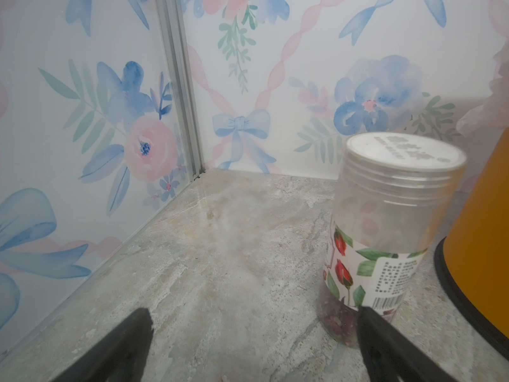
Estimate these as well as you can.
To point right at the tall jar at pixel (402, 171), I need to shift 77 millimetres to the right and 48 millimetres up.
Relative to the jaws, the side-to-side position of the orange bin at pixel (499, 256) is 213 millimetres to the right.
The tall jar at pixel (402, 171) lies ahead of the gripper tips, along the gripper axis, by 42 millimetres.
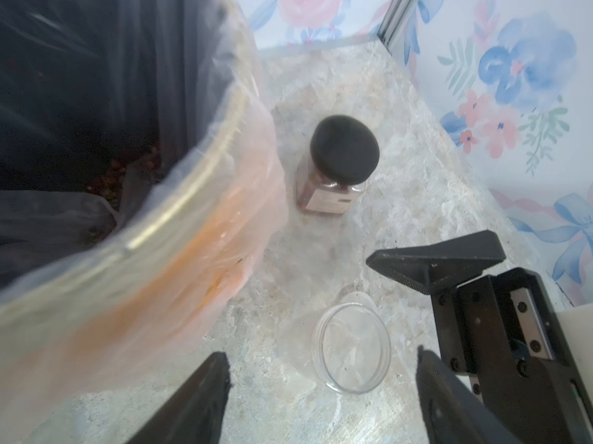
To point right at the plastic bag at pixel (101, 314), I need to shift 74 millimetres to the left and 20 millimetres up.
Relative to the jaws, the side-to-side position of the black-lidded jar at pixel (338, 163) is 17 millimetres to the right.
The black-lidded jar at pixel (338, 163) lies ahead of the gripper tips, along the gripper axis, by 231 millimetres.
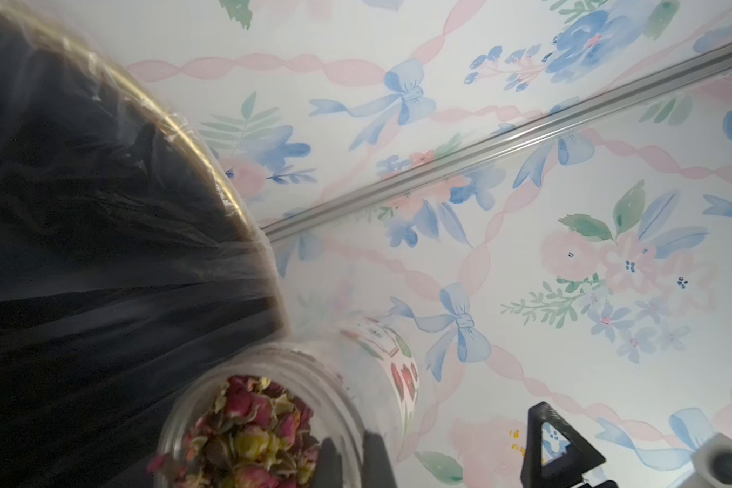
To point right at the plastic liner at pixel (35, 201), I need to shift 151 millimetres to the left and 28 millimetres up.
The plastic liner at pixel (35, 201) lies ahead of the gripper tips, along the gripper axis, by 102 millimetres.
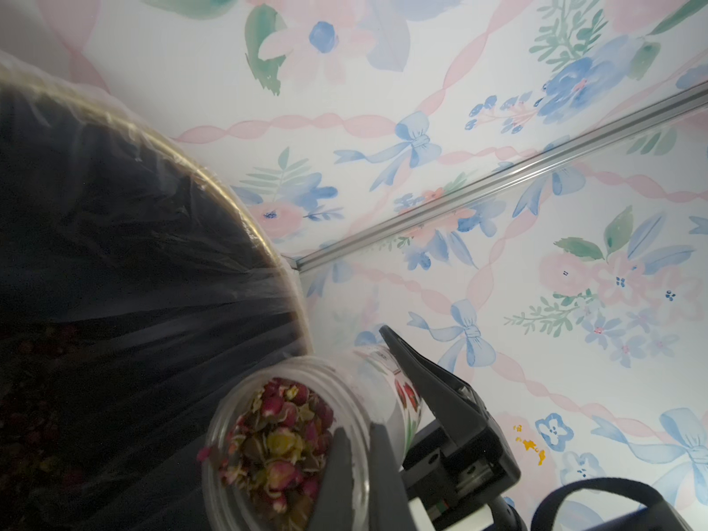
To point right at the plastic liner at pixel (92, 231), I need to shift 156 millimetres to the left and 29 millimetres up.
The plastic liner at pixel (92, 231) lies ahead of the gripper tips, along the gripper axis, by 102 millimetres.
